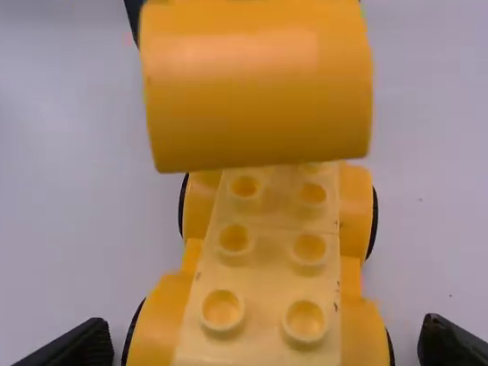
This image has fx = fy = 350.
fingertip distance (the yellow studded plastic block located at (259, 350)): 3.7 centimetres.
